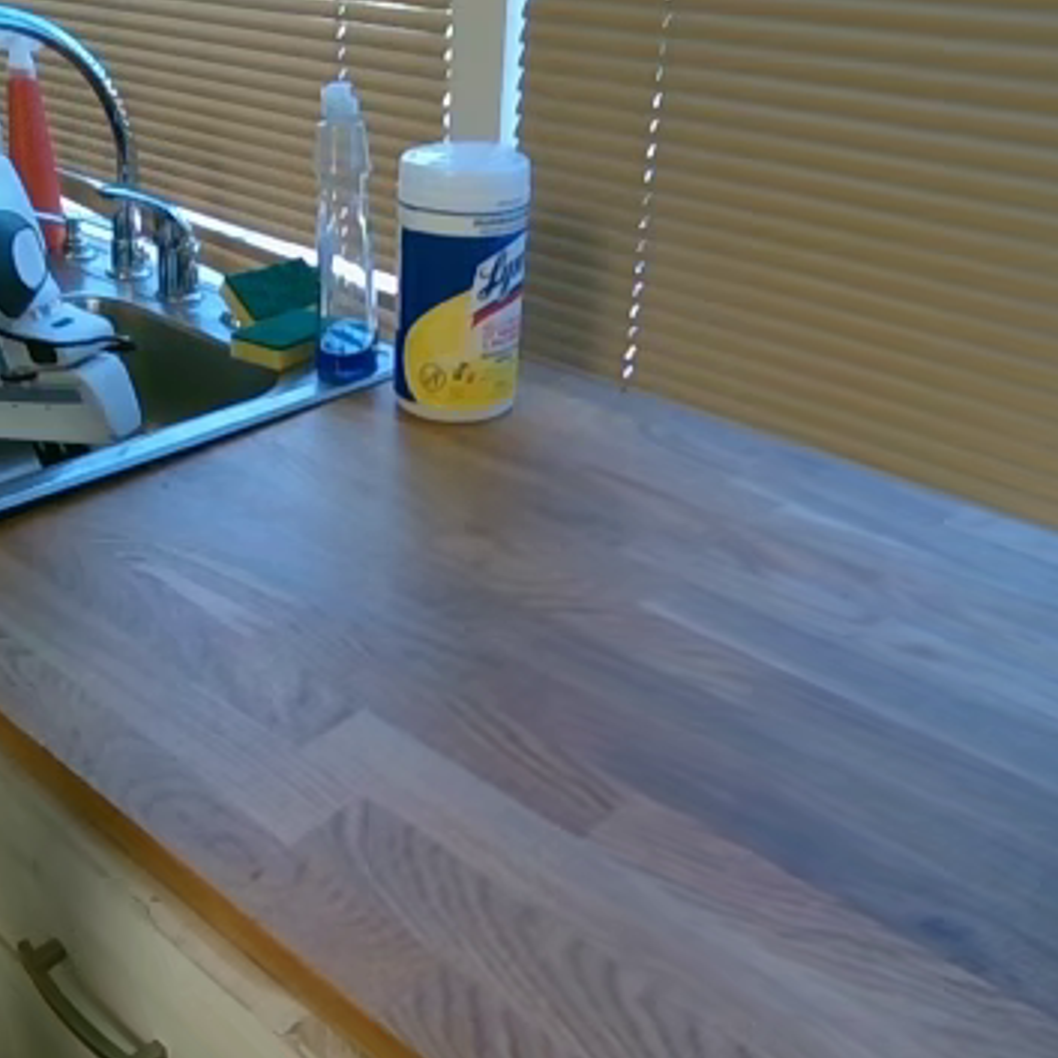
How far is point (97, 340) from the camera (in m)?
1.012
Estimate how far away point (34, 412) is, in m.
1.075
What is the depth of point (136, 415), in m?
1.042
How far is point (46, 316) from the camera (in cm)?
101.8
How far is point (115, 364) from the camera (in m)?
1.026
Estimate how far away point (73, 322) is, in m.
1.023
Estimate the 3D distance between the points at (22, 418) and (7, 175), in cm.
21.8
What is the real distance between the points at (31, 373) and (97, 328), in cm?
7.5
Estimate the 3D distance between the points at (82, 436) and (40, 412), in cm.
5.0
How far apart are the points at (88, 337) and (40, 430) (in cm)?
12.0
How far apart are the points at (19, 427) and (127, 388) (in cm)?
13.3
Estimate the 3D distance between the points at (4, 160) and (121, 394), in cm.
21.0
